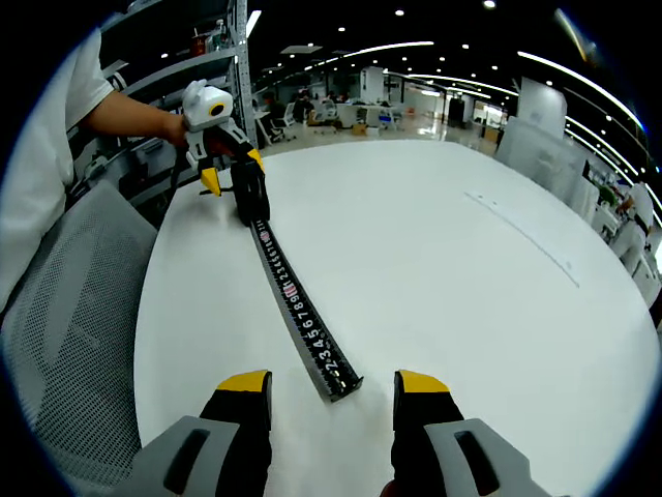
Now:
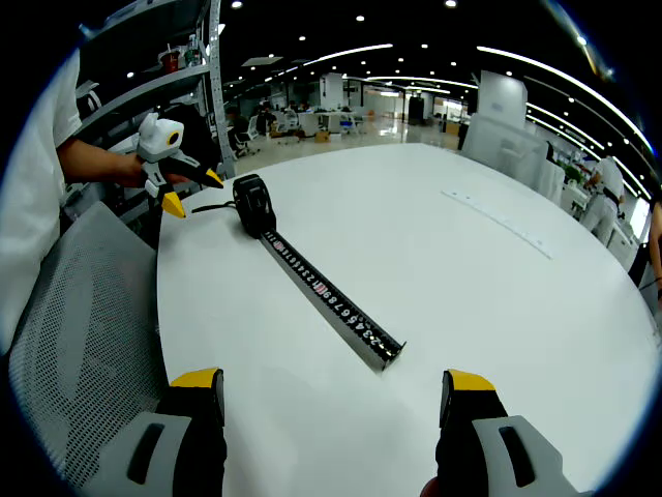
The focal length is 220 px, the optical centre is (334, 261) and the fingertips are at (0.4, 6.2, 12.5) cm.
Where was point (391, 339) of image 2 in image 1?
[349, 368]
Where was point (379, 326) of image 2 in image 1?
[339, 348]
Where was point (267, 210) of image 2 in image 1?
[260, 196]
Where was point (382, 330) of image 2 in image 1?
[341, 354]
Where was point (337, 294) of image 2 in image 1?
[305, 300]
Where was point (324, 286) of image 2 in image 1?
[294, 288]
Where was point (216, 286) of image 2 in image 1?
[196, 273]
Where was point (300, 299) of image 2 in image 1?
[270, 300]
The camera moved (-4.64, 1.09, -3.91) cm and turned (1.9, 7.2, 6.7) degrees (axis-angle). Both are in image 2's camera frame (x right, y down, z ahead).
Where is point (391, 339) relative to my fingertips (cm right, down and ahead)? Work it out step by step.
Same point in image 1: (349, 368)
Lens distortion: small
With the camera's turn undone = (349, 368) rotated by (-1.9, -7.2, -6.7) degrees = (334, 376)
Disparity in x = 334 − 391 = -57 px
Pixels from centre = 334 − 334 = 0 px
Depth = (focal length × move right − pixels from centre × move ahead) / disparity = (220 × (-4.64) − 0 × (-3.91)) / (-57) = (-1020.8 − 0) / (-57) = -1020.8 / (-57) = 17.9 cm
Right of the camera ≈ 5.0 cm
Down from the camera ≈ 6.8 cm
Offset = (right, down, depth) − fingertips = (5.0, 6.8, 17.9) − (0.4, 6.2, 12.5) = (4.6, 0.6, 5.4) cm
If I closed now, would that point be between the fingertips? no
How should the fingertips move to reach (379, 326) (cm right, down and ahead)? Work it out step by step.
Same point in image 1: (339, 348)
Lens distortion: small
With the camera's turn undone = (339, 348) rotated by (-1.9, -7.2, -6.7) degrees = (322, 357)
Disparity in x = 322 − 379 = -57 px
Pixels from centre = 322 − 334 = -12 px
Depth = (focal length × move right − pixels from centre × move ahead) / disparity = (220 × (-4.64) − (-12) × (-3.91)) / (-57) = (-1020.8 − 46.92) / (-57) = -1067.72 / (-57) = 18.7 cm
Right of the camera ≈ 4.0 cm
Down from the camera ≈ 5.8 cm
Offset = (right, down, depth) − fingertips = (4.0, 5.8, 18.7) − (0.4, 6.2, 12.5) = (3.6, -0.4, 6.2) cm
If I closed now, would that point be between the fingertips? no
